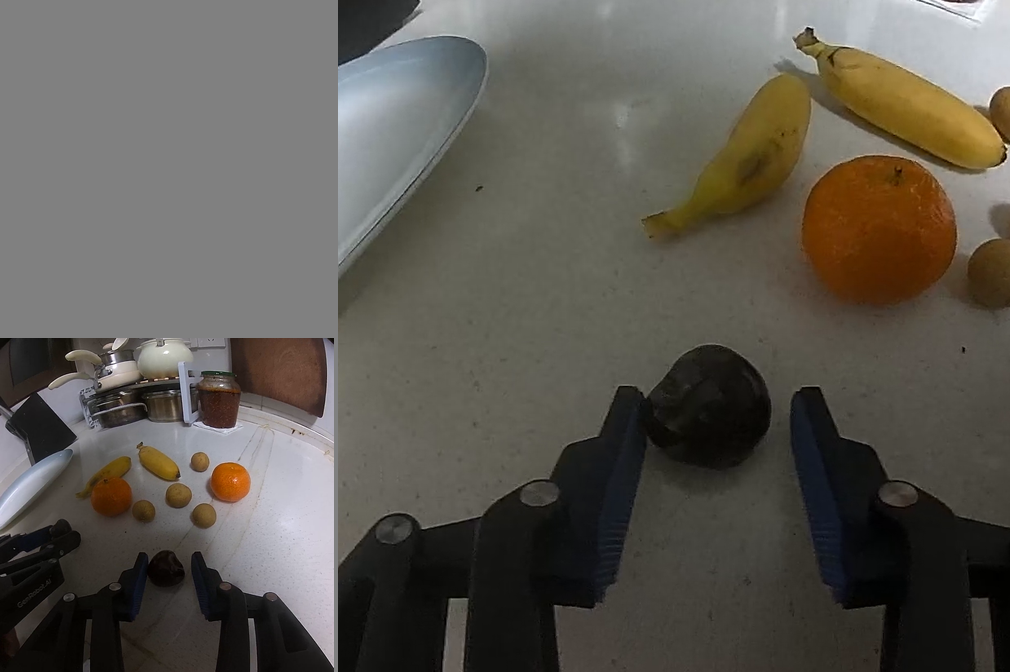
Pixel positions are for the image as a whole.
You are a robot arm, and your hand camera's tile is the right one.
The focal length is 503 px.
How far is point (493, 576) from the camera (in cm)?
5.3
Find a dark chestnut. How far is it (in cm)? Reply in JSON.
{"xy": [710, 417], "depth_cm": 10.6}
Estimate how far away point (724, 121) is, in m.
0.213
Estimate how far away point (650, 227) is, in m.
0.161
